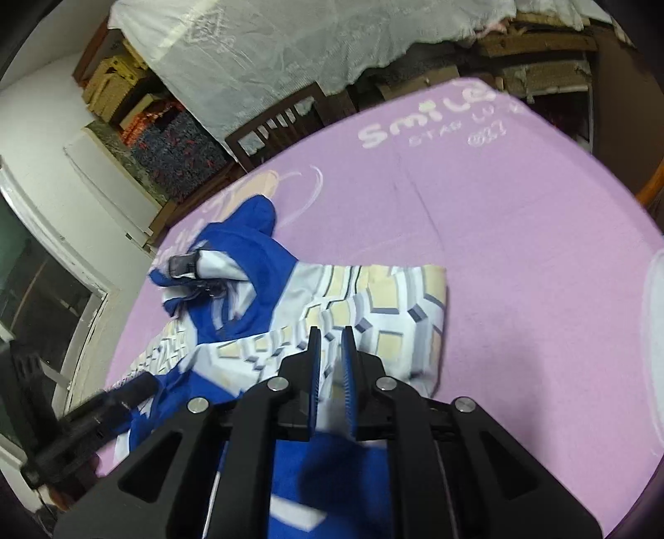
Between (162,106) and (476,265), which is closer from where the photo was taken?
(476,265)

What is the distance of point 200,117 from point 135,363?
0.97 m

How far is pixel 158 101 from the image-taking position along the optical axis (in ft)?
3.35

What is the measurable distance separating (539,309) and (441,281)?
0.229 feet

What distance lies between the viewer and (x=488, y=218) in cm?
17.5

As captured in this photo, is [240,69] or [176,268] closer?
[176,268]

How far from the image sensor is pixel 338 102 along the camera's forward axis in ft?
2.76

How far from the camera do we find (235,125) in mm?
865

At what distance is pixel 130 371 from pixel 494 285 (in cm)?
52.1

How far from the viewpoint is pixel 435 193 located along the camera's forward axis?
0.730ft

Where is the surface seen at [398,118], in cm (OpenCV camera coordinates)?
(11.3, -25.1, 35.1)

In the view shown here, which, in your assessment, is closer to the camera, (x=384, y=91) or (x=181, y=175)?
(x=384, y=91)

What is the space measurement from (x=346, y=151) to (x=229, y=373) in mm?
340

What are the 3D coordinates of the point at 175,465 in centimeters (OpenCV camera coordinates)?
(-3.7, 4.7, 4.0)

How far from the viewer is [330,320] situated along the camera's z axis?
186 mm

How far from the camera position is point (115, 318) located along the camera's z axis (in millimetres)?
937

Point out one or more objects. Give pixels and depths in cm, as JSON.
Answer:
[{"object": "pink sheet", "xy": [498, 215], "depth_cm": 17.0}]

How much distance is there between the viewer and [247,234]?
0.27 m
